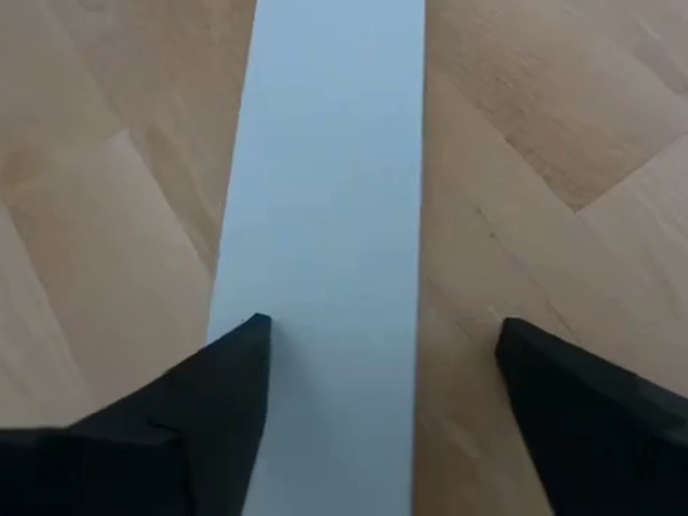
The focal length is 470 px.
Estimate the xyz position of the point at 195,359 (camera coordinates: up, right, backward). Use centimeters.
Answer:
(-1.8, -2.6, -8.1)

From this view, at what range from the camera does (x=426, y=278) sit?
0.111 meters

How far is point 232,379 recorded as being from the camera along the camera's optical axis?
77 millimetres

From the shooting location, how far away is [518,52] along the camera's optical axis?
12.4cm

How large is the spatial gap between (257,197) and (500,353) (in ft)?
0.223

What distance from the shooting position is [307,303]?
10.7 centimetres

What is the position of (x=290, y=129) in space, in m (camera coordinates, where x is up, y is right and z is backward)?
(0.033, -0.014, -0.118)

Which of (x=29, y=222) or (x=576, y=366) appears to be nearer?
(x=576, y=366)

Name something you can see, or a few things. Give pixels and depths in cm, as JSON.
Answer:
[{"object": "flat white strip", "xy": [328, 187], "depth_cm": 11.3}]

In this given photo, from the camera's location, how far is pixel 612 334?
10.5 cm

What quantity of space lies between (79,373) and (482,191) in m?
0.109

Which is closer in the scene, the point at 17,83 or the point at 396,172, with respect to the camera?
the point at 396,172

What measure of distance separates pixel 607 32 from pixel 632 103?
2.2 centimetres

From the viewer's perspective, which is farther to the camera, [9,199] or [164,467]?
[9,199]

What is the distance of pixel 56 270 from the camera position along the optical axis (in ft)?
0.394

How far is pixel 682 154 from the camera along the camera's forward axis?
0.114 m

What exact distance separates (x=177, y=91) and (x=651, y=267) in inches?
5.10

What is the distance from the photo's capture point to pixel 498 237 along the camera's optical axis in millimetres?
113
